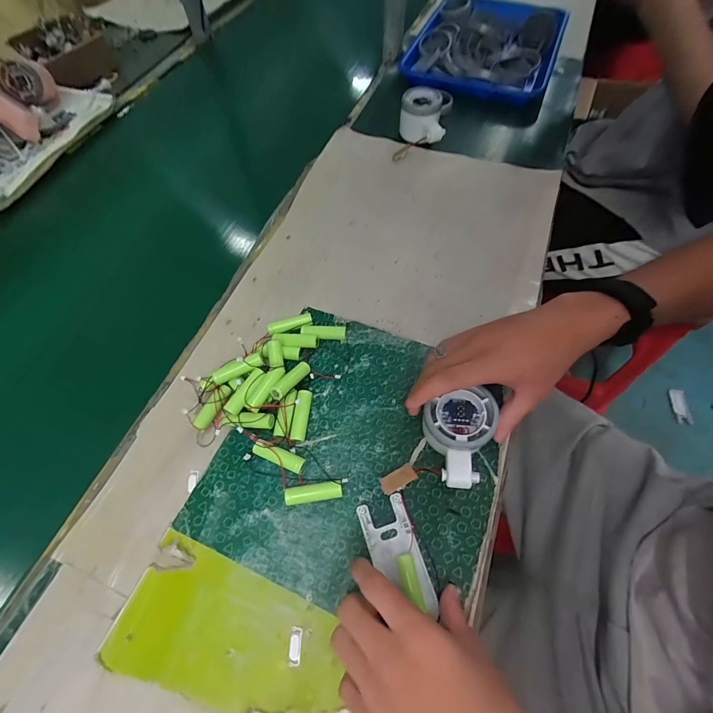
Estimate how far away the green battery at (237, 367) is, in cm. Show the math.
Opposite edges: (210, 380), (262, 357)
Real size ≈ 5.4 cm
Apparent size = √((262 − 210)² + (380 − 357)²) = 57 px
Focal length ≈ 350 px
Distance = focal length × real size / apparent size = 350 × 5.4 / 57 = 33.2 cm
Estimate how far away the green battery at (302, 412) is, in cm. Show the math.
Opposite edges: (305, 389), (296, 441)
Real size ≈ 5.1 cm
Apparent size = √((305 − 296)² + (441 − 389)²) = 53 px
Distance = focal length × real size / apparent size = 350 × 5.1 / 53 = 33.7 cm
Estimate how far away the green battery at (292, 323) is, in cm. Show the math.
Opposite edges: (267, 330), (312, 317)
Real size ≈ 5.1 cm
Apparent size = √((312 − 267)² + (330 − 317)²) = 47 px
Distance = focal length × real size / apparent size = 350 × 5.1 / 47 = 38.0 cm
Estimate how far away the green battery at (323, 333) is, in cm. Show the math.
Opposite edges: (300, 332), (346, 333)
Real size ≈ 4.9 cm
Apparent size = √((346 − 300)² + (333 − 332)²) = 46 px
Distance = focal length × real size / apparent size = 350 × 4.9 / 46 = 37.3 cm
